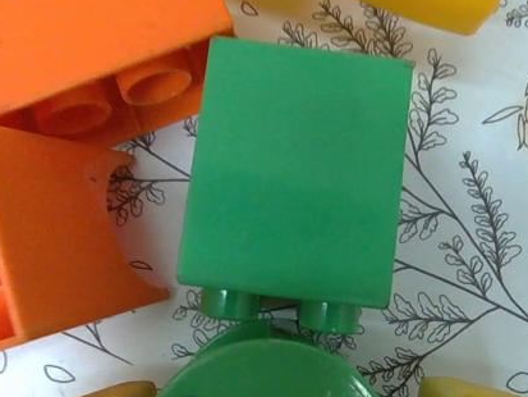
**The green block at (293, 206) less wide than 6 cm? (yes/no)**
Yes

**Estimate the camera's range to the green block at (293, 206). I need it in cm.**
7.4 cm

